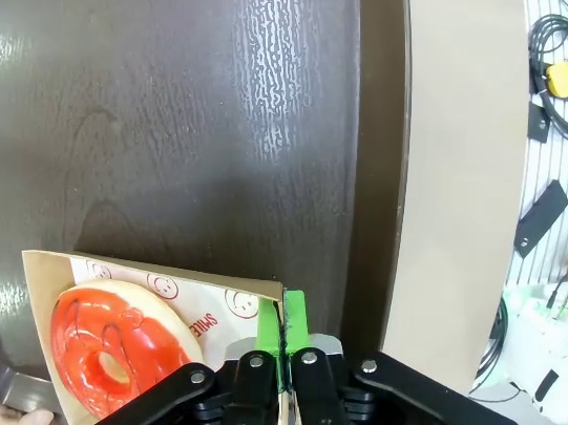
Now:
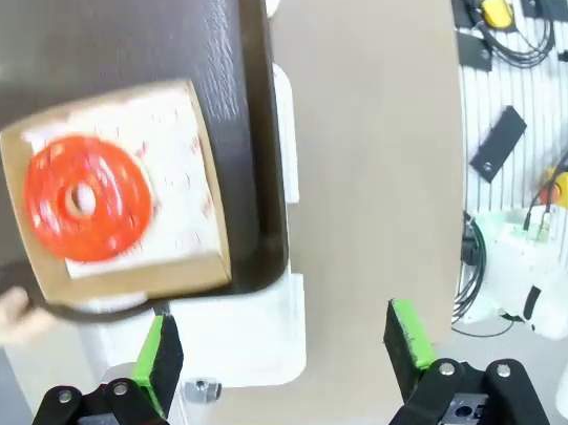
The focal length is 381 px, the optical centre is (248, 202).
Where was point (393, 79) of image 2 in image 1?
[460, 160]
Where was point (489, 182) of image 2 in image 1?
[523, 257]
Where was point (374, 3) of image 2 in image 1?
[453, 71]
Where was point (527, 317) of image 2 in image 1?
[538, 399]
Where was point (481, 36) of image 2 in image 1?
[541, 104]
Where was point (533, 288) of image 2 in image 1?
[551, 372]
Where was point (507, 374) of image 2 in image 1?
on the gripper
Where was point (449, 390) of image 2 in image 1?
on the gripper
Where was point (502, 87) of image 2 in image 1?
[552, 159]
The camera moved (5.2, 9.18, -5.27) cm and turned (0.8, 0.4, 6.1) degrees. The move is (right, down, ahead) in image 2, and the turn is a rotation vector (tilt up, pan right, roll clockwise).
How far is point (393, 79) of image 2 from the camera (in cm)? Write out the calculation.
In image 1: (460, 160)
Lens distortion: too large to triangulate
Depth by eye ≈ 45.7 cm
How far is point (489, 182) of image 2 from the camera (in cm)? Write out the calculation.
In image 1: (523, 257)
Lens distortion: too large to triangulate
Depth by eye ≈ 61.3 cm
